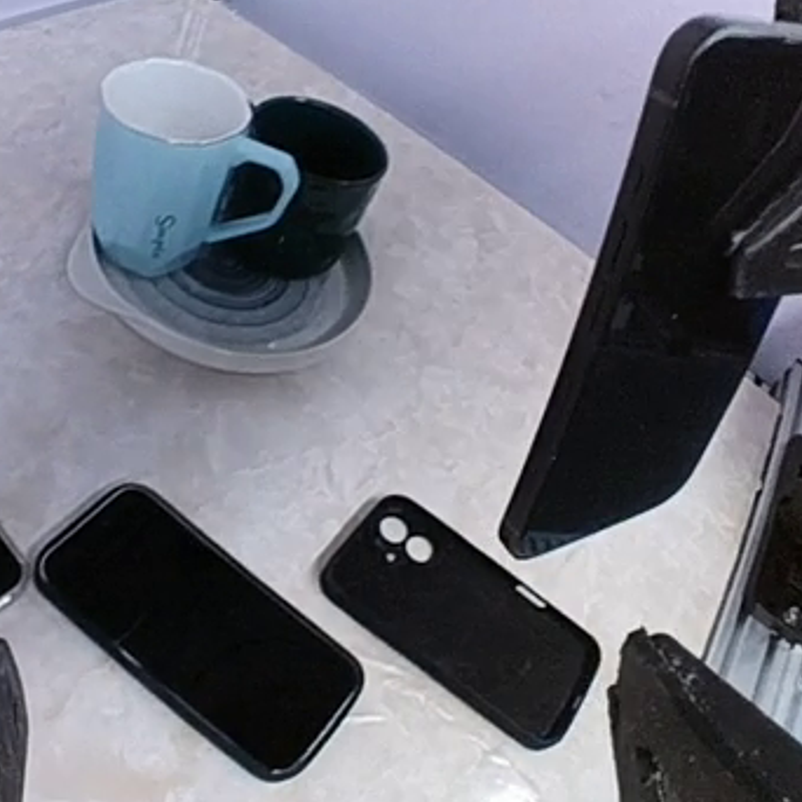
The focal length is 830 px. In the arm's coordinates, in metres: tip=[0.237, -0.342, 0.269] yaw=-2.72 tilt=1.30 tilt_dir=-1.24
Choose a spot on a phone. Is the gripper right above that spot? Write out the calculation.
Phone: at (191, 622)
Spot straight below the gripper: below the image
Offset right in the image ≈ 0.023 m
Offset up in the image ≈ 0.121 m
Image right, in the arm's axes = (cos(yaw), sin(yaw)) = (cos(-2.72), sin(-2.72)) = (-0.912, -0.409)
Image up, in the arm's axes = (-sin(yaw), cos(yaw)) = (0.409, -0.912)
Move = offset right × image right + offset up × image up = 0.023 × (-0.912, -0.409) + 0.121 × (0.409, -0.912) = (0.029, -0.120) m
Goal = tip + move = (0.237, -0.342) + (0.029, -0.120) = (0.266, -0.462) m
Length of the move = √(0.029² + (-0.120)²) = 0.123 m
Lined up (within 0.02 m)? 0.123 ≥ 0.02, so no
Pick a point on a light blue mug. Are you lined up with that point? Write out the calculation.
Light blue mug: at (158, 116)
Spot straight below the gripper: below the image
Offset right in the image ≈ -0.037 m
Offset up in the image ≈ 0.359 m
Image right, in the arm's axes = (cos(yaw), sin(yaw)) = (cos(-2.72), sin(-2.72)) = (-0.912, -0.409)
Image up, in the arm's axes = (-sin(yaw), cos(yaw)) = (0.409, -0.912)
Move = offset right × image right + offset up × image up = -0.037 × (-0.912, -0.409) + 0.359 × (0.409, -0.912) = (0.181, -0.312) m
Goal = tip + move = (0.237, -0.342) + (0.181, -0.312) = (0.418, -0.654) m
Length of the move = √(0.181² + (-0.312)²) = 0.361 m
Lined up (within 0.02 m)? 0.361 ≥ 0.02, so no
